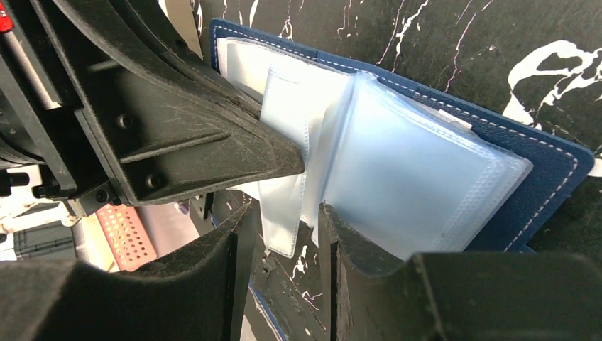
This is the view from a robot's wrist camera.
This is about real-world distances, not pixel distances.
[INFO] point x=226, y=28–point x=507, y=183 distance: 13cm
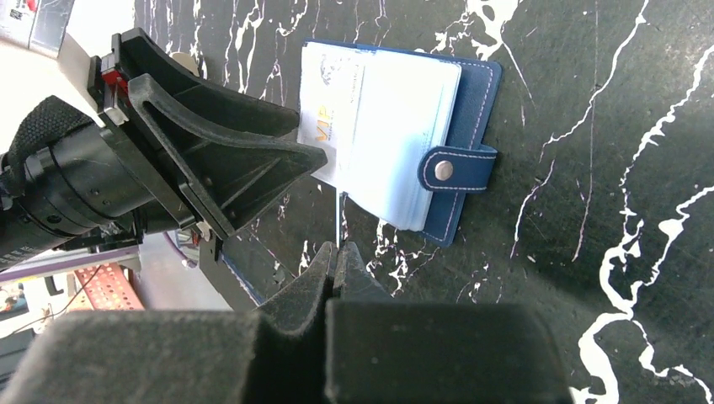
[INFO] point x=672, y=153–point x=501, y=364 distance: 16cm
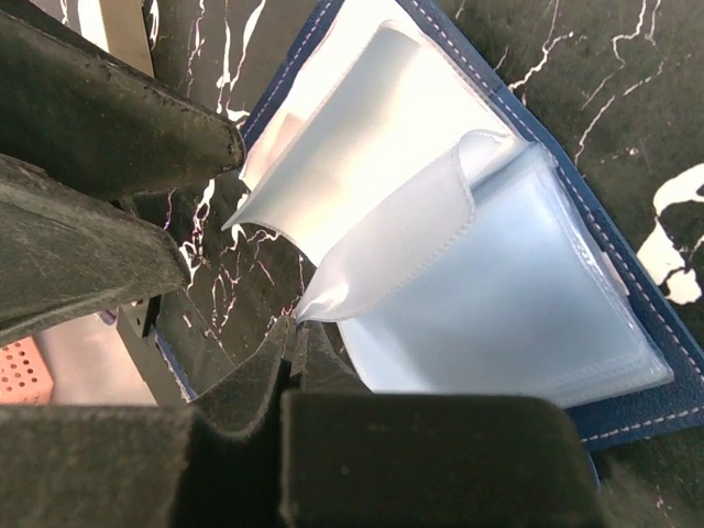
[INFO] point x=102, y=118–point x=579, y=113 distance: 13cm
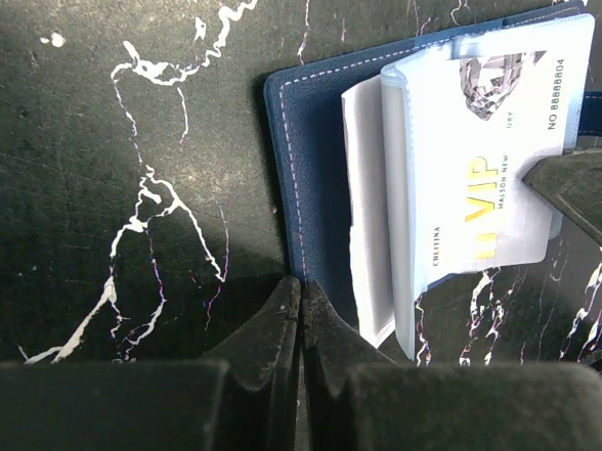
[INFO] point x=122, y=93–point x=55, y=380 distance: 9cm
